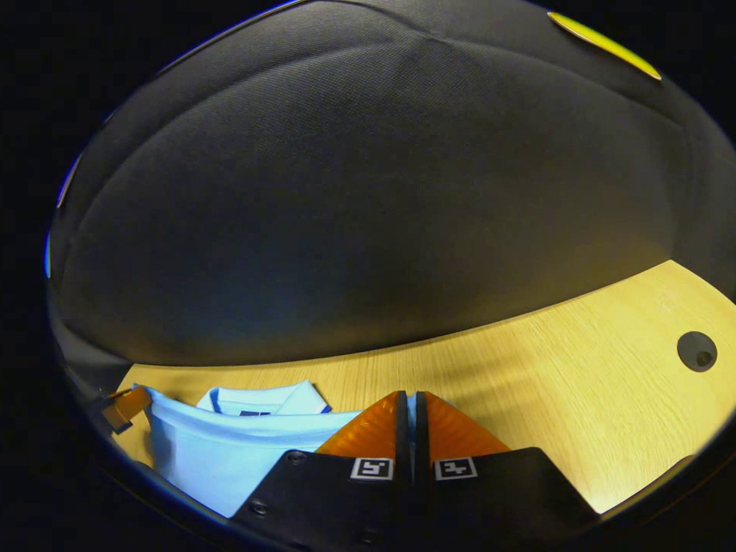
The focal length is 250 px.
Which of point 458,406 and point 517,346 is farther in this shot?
point 517,346

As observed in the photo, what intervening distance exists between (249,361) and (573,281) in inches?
13.23

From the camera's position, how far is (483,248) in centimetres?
13.7

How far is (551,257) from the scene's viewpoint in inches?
5.58

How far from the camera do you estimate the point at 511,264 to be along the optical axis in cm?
14.6

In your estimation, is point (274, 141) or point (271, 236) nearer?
point (274, 141)

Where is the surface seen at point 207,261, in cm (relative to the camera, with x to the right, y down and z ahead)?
(-10.4, -1.1, 13.3)

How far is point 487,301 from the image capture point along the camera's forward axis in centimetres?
17.2

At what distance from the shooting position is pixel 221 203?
0.109 m

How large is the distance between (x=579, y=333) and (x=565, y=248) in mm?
85

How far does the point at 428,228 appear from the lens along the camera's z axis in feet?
0.418

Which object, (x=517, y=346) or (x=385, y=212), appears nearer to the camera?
(x=385, y=212)

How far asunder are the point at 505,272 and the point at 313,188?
0.445 ft

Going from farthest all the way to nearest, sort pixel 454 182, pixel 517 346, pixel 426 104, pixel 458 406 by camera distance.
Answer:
pixel 517 346, pixel 458 406, pixel 454 182, pixel 426 104

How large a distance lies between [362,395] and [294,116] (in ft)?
0.702

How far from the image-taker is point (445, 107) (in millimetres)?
83

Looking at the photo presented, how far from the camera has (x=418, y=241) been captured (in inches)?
5.22

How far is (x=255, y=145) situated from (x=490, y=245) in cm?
14.4

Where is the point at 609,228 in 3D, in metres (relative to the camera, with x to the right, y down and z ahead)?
(0.189, -0.046, 0.121)

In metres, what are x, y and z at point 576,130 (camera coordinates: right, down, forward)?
(0.114, -0.100, 0.078)

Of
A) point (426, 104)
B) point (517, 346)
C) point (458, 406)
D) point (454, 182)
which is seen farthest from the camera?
point (517, 346)

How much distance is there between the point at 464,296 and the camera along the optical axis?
167 millimetres

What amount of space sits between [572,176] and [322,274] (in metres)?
0.171
